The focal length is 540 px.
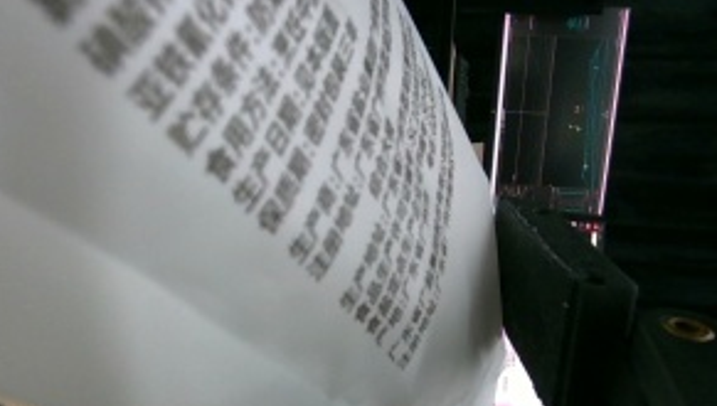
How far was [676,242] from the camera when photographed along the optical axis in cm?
200.5

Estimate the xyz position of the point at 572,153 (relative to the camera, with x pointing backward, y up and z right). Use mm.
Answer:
(-1901, 174, 757)

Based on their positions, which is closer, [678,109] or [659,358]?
[659,358]

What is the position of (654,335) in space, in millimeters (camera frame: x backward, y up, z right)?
(-69, -17, 38)

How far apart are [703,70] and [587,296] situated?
2251 mm

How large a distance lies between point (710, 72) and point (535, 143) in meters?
0.675

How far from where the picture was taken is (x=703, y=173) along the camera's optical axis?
196.0 cm

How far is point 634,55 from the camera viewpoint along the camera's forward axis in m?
1.931

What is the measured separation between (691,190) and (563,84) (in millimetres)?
633

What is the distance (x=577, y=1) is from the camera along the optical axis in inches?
62.07

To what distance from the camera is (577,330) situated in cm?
7.6

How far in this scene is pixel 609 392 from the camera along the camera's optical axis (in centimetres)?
7.8

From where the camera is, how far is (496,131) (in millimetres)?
1902

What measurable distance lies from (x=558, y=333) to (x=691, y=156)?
2.226 m

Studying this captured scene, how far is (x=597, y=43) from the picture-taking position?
185.5cm

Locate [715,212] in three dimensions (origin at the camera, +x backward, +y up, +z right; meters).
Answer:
(-1.974, -0.037, 1.314)

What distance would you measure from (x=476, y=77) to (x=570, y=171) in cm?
47.1

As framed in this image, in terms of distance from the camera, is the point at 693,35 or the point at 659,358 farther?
the point at 693,35

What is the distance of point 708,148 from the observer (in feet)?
6.391
